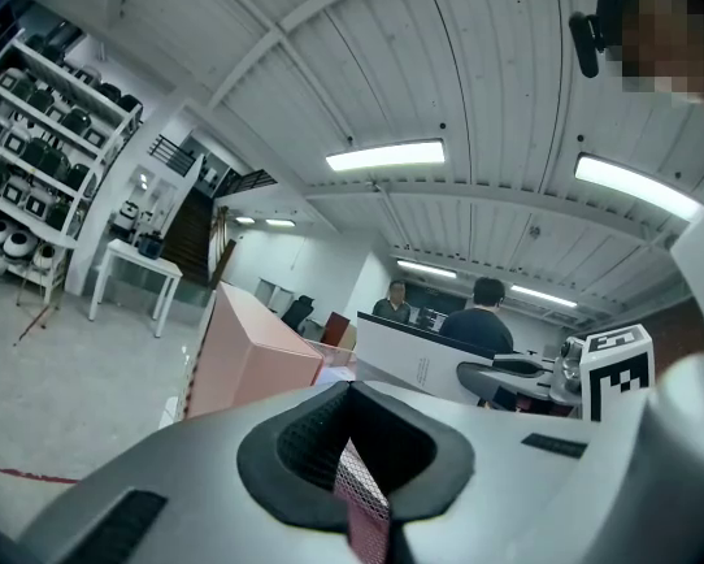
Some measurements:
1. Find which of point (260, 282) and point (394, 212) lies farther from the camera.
In this photo, of point (260, 282) and point (394, 212), the more distant one is point (260, 282).
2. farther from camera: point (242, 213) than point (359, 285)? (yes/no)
yes
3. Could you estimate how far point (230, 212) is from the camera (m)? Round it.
The distance from the camera to point (230, 212) comes out to 5.3m.
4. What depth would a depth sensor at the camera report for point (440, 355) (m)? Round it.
The range from the camera to point (440, 355) is 0.2m.
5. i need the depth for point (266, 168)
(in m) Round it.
Seen from the camera, point (266, 168) lies at a depth of 2.7m.
